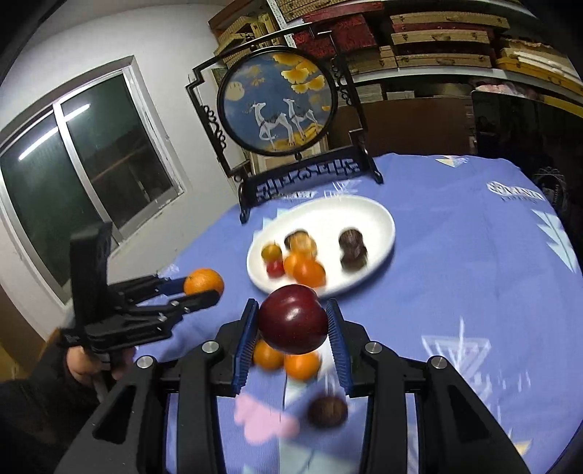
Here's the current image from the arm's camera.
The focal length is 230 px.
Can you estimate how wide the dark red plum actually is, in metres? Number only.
0.04
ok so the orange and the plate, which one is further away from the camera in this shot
plate
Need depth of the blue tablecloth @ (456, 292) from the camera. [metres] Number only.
0.23
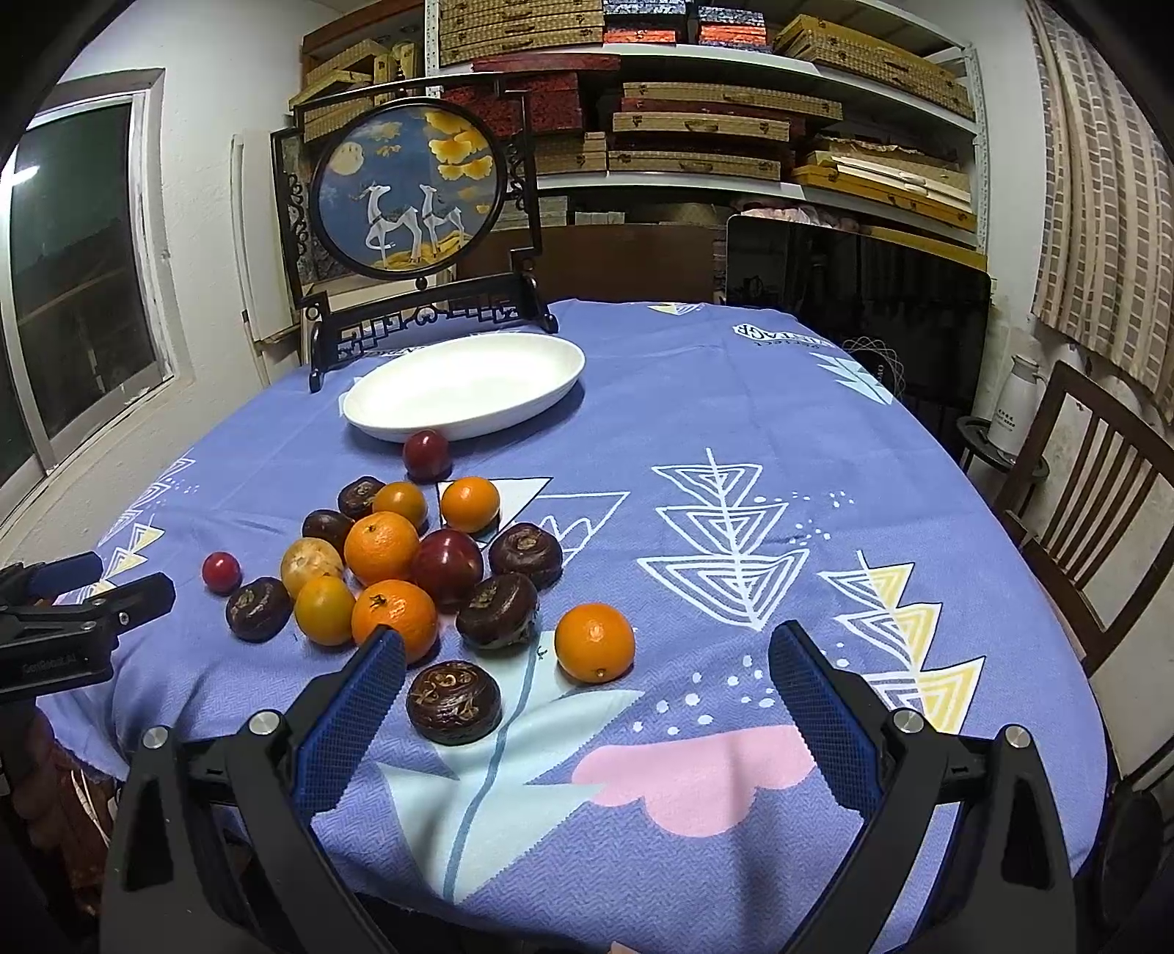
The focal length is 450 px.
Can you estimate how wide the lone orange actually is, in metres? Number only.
0.03
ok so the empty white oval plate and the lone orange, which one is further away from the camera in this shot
empty white oval plate
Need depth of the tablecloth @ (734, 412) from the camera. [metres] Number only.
0.42
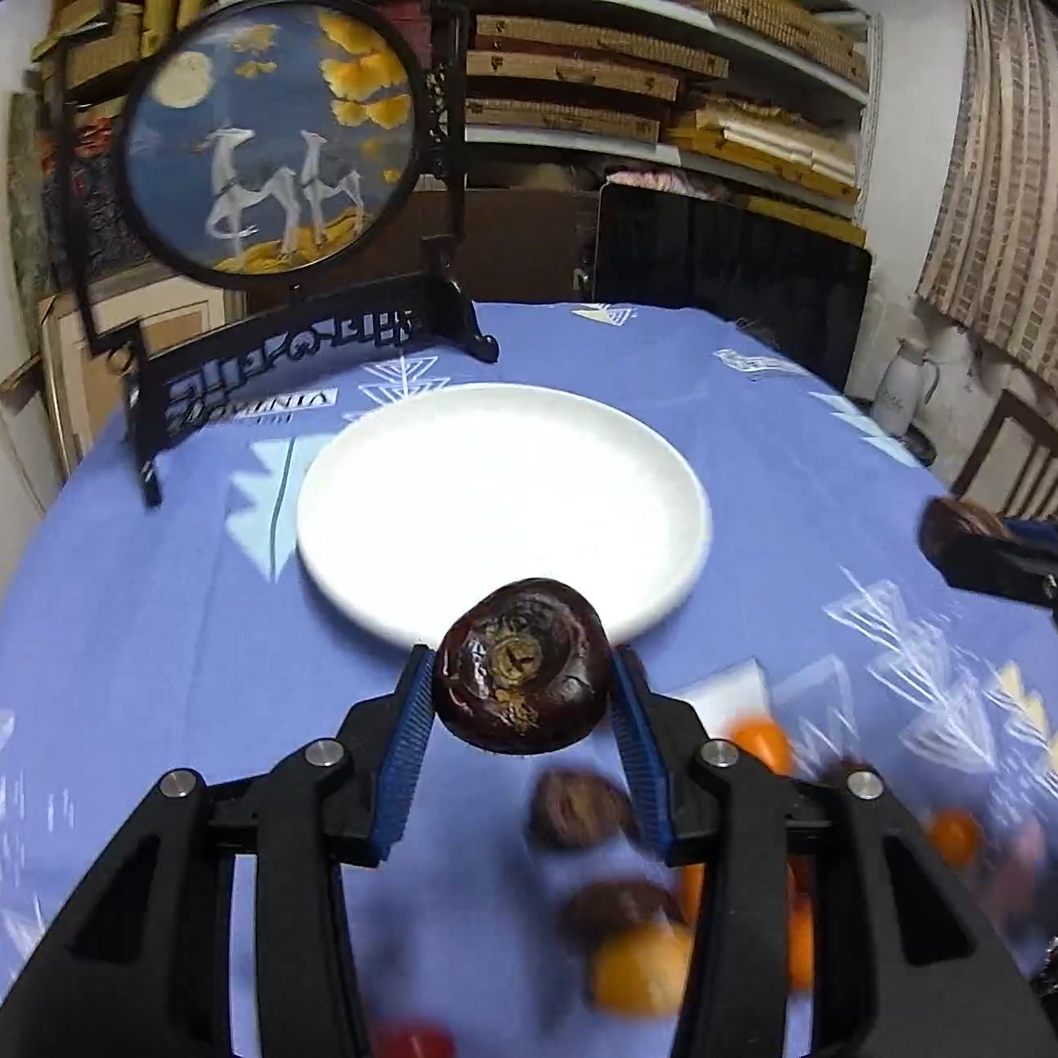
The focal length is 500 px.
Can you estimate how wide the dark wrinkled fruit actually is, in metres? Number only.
0.04
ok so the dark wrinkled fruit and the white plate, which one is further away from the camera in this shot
white plate
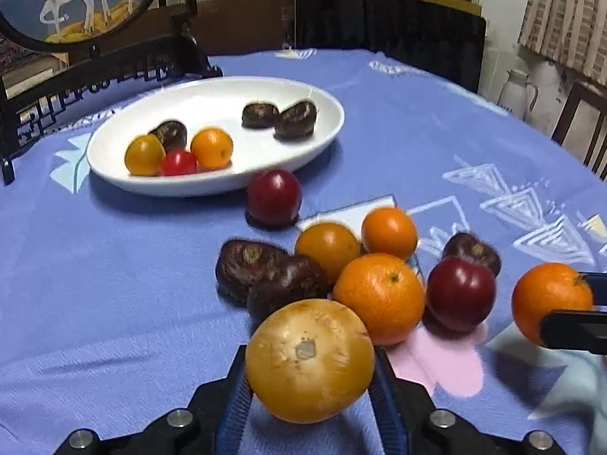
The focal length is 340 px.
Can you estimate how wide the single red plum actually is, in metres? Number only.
0.04
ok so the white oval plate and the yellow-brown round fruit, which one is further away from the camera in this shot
white oval plate
